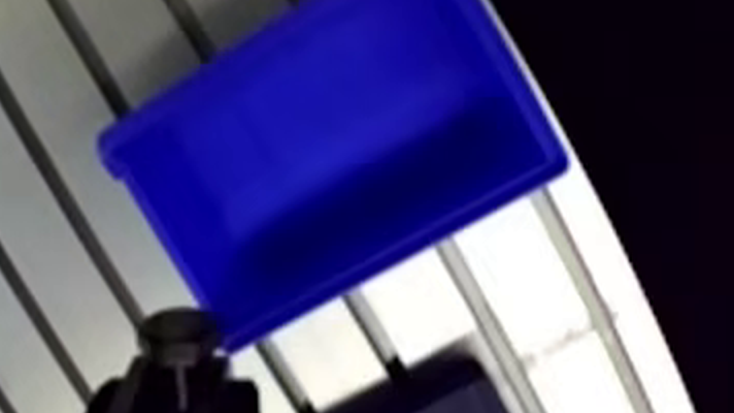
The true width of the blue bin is 10.0 cm.
